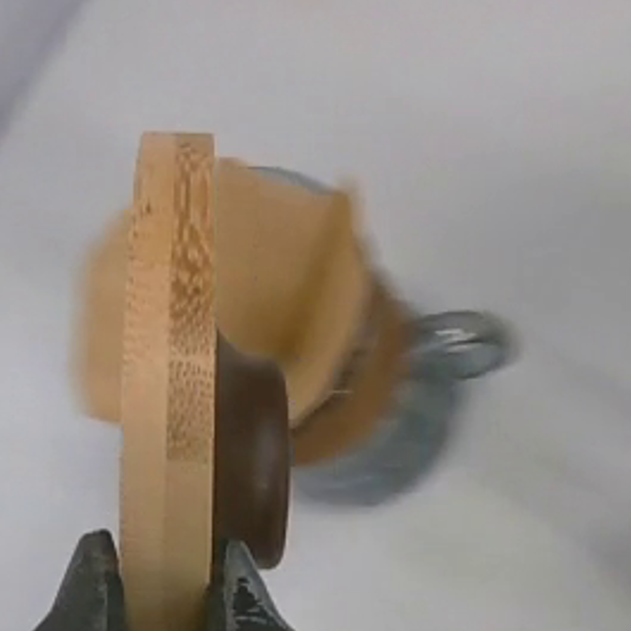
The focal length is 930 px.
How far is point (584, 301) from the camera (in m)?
0.44
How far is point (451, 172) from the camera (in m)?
0.48
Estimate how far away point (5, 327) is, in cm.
59.5
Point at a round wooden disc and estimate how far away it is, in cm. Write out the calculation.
Pixel: (167, 296)
Endpoints: (122, 463), (213, 464)
Size in the image = √((213 - 122)² + (464 - 463)²) = 91 px
True size ≈ 1.2 cm
Distance = focal length · true size / size in the image = 930 · 1.2 / 91 = 12.3 cm
